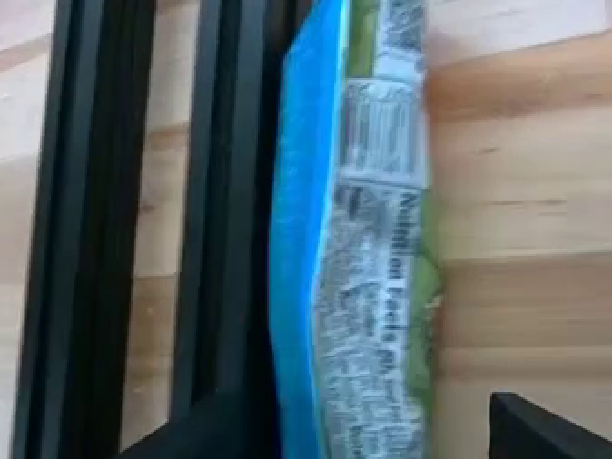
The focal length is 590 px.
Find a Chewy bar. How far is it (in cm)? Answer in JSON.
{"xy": [355, 283], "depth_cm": 11.3}
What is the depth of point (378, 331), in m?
0.11
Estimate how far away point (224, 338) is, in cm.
12.4
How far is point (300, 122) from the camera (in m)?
0.12
